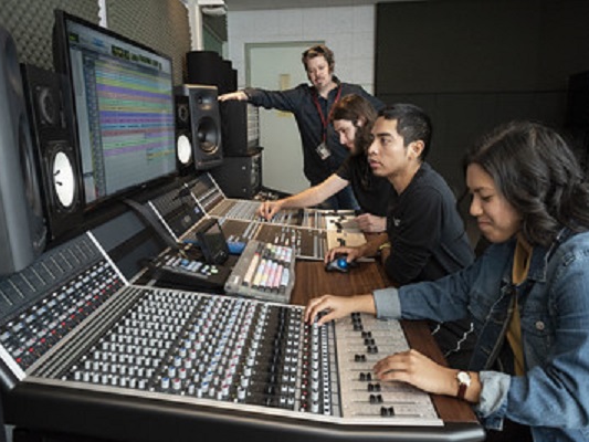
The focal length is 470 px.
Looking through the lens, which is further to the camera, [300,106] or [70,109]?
[300,106]

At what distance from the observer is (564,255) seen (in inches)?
32.8

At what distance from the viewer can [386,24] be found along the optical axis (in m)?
4.79

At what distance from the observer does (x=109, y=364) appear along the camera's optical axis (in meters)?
0.76

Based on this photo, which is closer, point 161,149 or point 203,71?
point 161,149

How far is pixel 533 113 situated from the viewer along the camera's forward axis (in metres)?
4.78

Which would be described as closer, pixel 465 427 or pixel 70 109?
pixel 465 427

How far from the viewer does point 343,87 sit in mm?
2927

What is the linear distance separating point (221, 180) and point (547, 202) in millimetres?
1788

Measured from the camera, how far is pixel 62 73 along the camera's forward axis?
966 millimetres

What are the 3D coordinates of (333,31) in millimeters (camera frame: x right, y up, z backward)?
(404, 1978, -4910)

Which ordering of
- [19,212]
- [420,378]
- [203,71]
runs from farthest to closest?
[203,71]
[420,378]
[19,212]

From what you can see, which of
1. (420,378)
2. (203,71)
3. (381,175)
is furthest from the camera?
(203,71)

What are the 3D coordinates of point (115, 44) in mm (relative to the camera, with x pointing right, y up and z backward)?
(-454, 447, -1195)

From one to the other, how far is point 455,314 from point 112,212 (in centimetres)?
89

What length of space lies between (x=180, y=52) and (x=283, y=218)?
1258mm

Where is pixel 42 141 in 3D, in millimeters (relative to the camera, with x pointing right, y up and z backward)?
(-417, 131, -779)

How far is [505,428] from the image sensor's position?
106cm

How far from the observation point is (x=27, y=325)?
784 millimetres

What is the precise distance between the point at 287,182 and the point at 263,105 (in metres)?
2.59

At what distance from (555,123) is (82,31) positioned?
15.9ft

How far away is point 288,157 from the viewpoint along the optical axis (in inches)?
208

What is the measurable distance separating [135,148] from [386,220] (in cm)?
101
